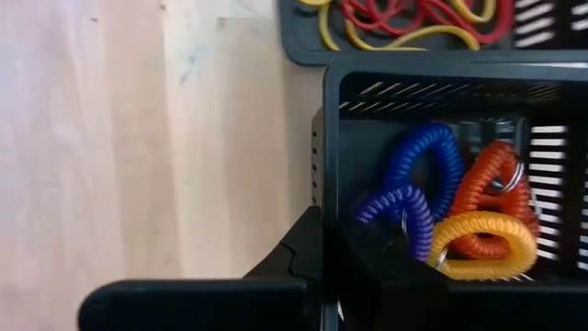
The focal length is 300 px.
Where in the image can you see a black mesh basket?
[441,83]

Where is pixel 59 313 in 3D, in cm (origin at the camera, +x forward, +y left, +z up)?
(25.2, 20.2, -12.5)

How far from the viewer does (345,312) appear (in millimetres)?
81

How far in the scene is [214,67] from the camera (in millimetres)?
270

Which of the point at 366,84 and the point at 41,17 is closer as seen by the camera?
the point at 366,84

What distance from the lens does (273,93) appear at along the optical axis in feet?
0.93

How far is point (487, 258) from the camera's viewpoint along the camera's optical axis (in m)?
0.18

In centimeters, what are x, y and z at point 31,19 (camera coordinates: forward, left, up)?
(23.4, 20.9, 11.7)

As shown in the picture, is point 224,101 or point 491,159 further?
point 224,101

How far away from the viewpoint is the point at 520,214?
190 millimetres

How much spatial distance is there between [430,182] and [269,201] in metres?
0.15

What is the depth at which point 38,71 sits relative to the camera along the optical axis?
237 millimetres

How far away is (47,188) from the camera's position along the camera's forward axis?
0.800 ft

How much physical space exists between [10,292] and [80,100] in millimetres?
167

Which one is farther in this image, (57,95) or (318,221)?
(57,95)

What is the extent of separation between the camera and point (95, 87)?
24.8 centimetres

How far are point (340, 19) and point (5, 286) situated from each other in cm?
37.2
